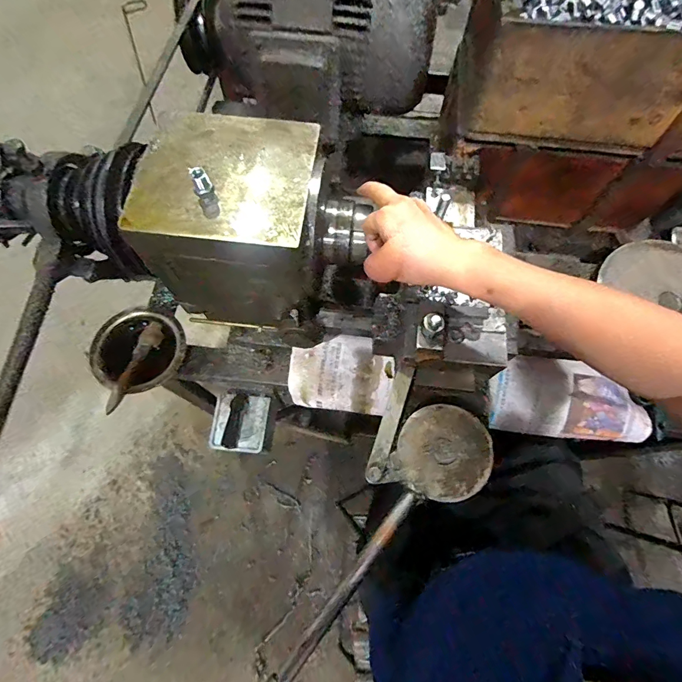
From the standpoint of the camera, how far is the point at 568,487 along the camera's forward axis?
55.3cm

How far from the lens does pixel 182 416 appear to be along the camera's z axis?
1369 millimetres

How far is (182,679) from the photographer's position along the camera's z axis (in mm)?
1086

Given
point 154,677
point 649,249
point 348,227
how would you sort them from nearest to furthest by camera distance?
point 348,227 < point 649,249 < point 154,677

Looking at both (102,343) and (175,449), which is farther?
(175,449)

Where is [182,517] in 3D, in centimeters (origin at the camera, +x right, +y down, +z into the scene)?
(-48.1, 53.6, 118.9)

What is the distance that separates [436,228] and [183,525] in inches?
46.94

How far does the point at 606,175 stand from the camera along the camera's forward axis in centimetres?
59.6

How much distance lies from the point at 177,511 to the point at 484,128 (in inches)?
49.49

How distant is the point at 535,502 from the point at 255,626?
3.176ft

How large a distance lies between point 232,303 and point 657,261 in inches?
23.99

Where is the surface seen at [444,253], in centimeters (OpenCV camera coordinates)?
(9.4, -7.9, 35.4)

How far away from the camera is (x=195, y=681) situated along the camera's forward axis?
108.2cm

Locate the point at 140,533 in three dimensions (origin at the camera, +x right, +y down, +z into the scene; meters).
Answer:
(-0.617, 0.594, 1.204)

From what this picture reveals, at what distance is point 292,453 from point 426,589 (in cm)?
83.5

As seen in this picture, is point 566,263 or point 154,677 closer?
point 566,263

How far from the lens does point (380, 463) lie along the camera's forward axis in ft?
1.35

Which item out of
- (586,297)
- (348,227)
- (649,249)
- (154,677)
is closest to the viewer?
(586,297)

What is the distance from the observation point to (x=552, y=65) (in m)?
0.46

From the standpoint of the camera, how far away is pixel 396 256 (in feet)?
1.21

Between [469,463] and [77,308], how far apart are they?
1509 millimetres

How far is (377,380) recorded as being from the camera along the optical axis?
610mm
